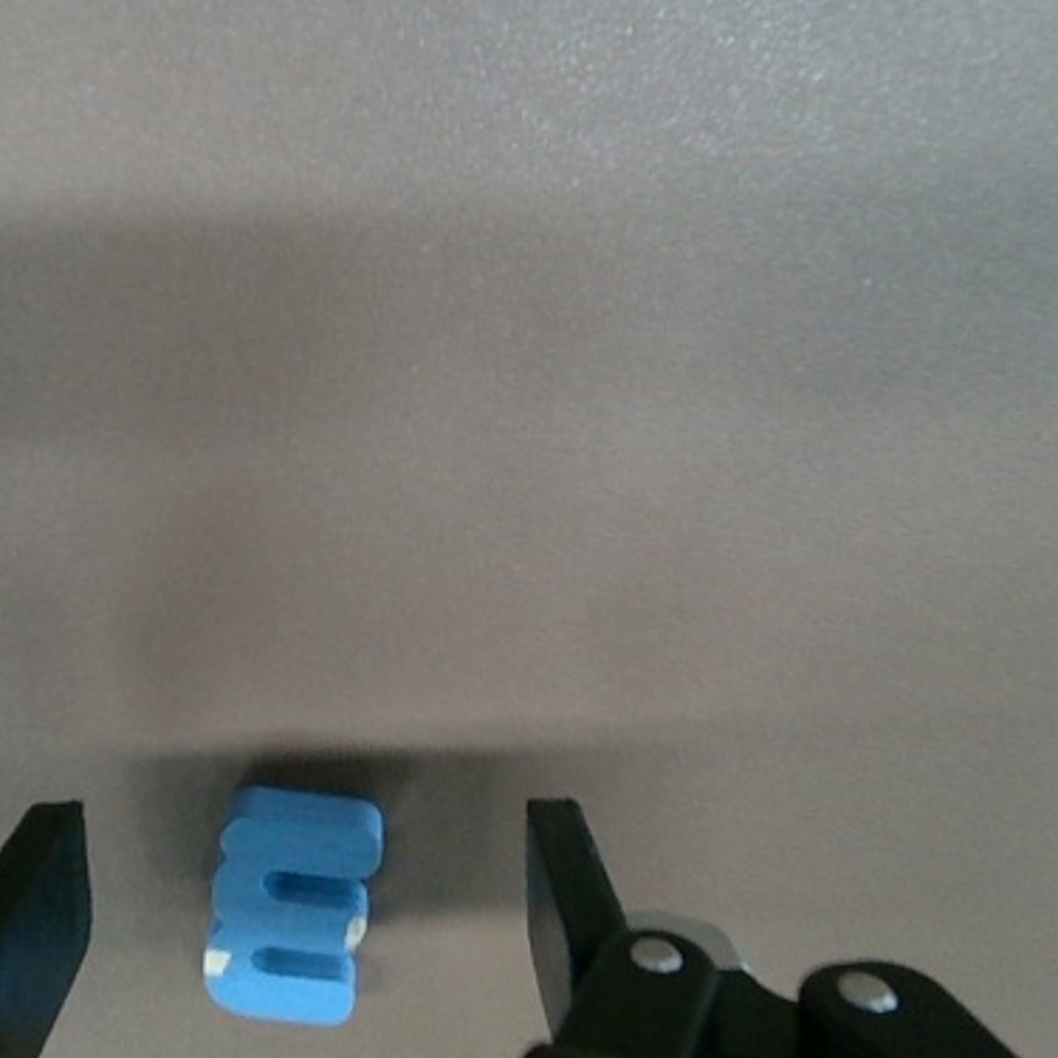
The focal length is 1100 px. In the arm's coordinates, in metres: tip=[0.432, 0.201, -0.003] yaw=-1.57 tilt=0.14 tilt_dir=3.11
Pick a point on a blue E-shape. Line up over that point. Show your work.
Blue E-shape: at (292, 907)
Where the gripper would land: (304, 847)
Error right in the image ≈ -0.002 m
Error up in the image ≈ -0.003 m
Image right, in the arm's axes = (cos(yaw), sin(yaw)) = (cos(-1.57), sin(-1.57)) = (0.001, -1.000)
Image up, in the arm's axes = (-sin(yaw), cos(yaw)) = (1.000, 0.001)
Move = error right × image right + error up × image up = -0.002 × (0.001, -1.000) + (-0.003) × (1.000, 0.001) = (-0.003, 0.002) m
New position = tip + move = (0.432, 0.201) + (-0.003, 0.002) = (0.429, 0.203) m
Distance to move = √((-0.003)² + 0.002²) = 0.004 m
Already lined up (within 0.02 m)? 0.004 < 0.02, so yes
